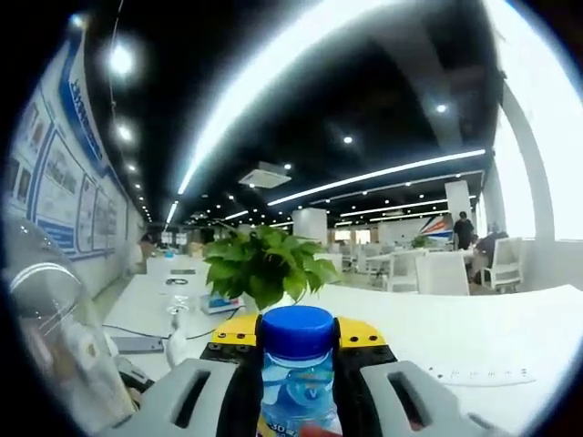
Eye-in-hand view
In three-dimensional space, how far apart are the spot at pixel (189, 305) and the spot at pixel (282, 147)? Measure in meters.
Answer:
2.904
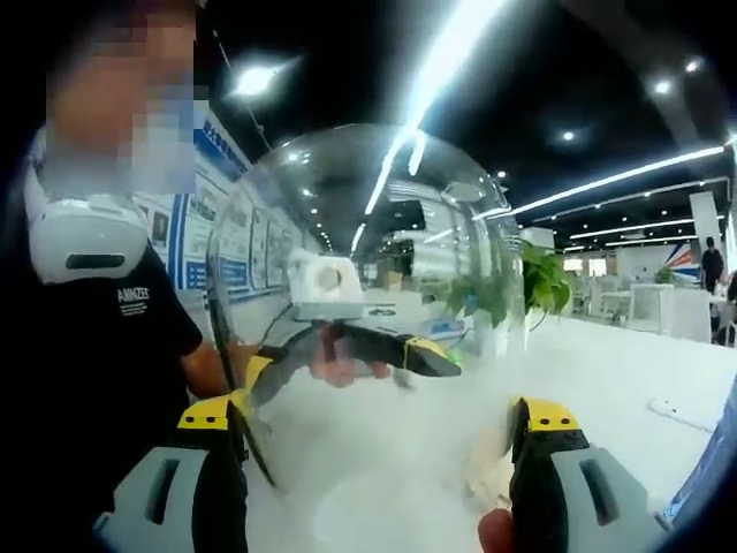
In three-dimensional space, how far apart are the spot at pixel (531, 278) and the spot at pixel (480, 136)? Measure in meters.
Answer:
2.794
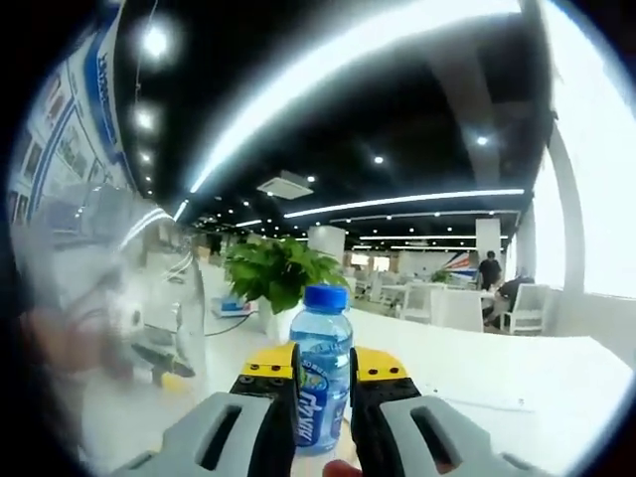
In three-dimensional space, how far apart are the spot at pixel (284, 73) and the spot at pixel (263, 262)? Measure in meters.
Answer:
2.133
